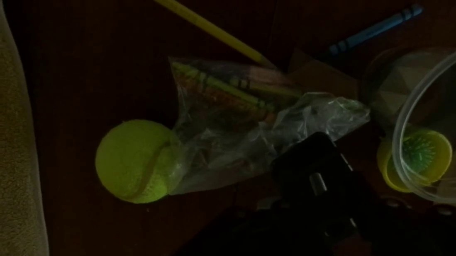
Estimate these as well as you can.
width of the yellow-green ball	6 cm
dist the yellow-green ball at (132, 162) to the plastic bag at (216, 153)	6 cm
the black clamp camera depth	19 cm
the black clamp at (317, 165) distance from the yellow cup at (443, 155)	14 cm
